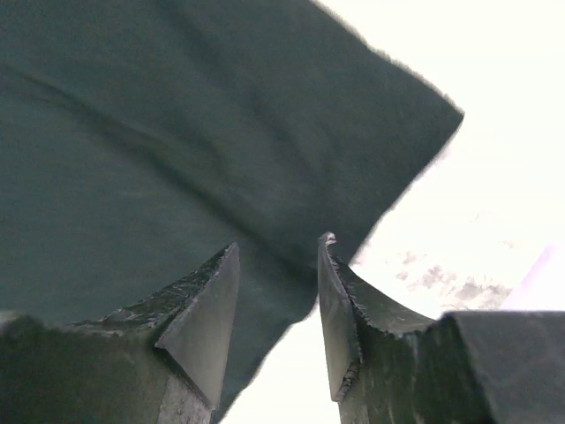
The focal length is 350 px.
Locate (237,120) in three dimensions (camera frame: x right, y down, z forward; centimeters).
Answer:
(-2.5, -4.4, 17.0)

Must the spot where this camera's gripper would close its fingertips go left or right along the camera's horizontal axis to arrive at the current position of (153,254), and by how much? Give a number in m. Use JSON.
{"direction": "left", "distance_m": 0.069}

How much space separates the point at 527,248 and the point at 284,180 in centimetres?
14.5

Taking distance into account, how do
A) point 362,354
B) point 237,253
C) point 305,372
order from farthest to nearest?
1. point 305,372
2. point 237,253
3. point 362,354

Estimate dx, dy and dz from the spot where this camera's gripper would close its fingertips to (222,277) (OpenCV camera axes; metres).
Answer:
(-0.017, 0.004, -0.035)

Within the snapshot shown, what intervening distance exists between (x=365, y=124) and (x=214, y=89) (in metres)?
0.075

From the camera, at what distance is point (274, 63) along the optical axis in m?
0.163

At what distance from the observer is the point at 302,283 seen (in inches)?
7.73

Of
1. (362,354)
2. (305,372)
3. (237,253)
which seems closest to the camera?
(362,354)

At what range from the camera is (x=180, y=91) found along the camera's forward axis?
163 millimetres

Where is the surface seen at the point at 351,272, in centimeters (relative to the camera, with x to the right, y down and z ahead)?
(2.0, 2.0, 11.1)

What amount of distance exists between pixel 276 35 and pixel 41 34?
0.106 meters

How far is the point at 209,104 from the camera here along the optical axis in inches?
6.53

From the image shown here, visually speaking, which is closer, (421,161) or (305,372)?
(421,161)

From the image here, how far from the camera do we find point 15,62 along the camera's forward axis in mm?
158

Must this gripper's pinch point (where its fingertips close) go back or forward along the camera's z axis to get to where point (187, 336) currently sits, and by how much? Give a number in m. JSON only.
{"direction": "back", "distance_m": 0.072}

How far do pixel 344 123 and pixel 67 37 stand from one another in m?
0.134

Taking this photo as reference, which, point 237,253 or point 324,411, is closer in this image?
point 237,253

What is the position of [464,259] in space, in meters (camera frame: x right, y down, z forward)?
(0.100, 0.028, 0.198)

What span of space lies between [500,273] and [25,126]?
267 millimetres

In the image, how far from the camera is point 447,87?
171mm

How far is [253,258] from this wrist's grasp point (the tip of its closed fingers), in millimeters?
45

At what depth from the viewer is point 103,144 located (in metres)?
0.171

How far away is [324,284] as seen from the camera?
0.119 m

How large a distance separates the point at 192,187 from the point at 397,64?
4.69 inches

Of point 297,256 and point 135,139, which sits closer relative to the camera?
point 135,139

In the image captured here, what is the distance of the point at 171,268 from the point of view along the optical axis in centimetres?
19.1
